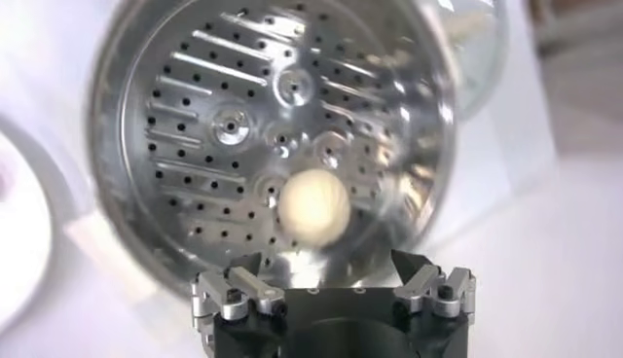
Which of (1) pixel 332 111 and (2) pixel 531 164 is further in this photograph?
(2) pixel 531 164

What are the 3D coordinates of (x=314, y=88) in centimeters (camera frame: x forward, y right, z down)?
(32.1, 0.1, -9.7)

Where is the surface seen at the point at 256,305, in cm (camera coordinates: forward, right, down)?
(15.0, -2.7, 5.7)

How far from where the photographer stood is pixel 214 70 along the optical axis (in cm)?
28.9

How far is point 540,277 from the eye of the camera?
0.438 metres

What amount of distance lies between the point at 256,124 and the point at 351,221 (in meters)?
0.139

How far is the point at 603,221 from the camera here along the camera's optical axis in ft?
1.569

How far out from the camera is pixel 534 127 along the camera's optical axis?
2.044 ft

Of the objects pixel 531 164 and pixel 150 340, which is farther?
pixel 531 164

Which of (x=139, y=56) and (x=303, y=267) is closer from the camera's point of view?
(x=139, y=56)

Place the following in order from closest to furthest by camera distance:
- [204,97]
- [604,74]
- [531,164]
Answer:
[204,97] → [531,164] → [604,74]

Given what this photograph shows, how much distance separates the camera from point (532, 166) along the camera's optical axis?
25.11 inches

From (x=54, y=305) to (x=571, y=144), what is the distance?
98.5 centimetres

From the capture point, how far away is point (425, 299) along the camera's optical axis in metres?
0.152

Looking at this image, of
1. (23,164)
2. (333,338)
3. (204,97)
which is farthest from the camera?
(23,164)

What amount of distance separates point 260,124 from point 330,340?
0.740ft

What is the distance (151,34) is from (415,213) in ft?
0.913

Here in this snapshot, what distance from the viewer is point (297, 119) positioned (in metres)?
0.319

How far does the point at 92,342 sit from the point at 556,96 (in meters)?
1.248

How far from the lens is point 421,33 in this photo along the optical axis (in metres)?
0.276

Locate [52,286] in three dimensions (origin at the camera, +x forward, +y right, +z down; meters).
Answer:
(0.397, -0.328, 0.127)

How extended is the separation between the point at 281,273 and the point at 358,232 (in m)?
0.089

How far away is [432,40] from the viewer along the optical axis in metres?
0.277
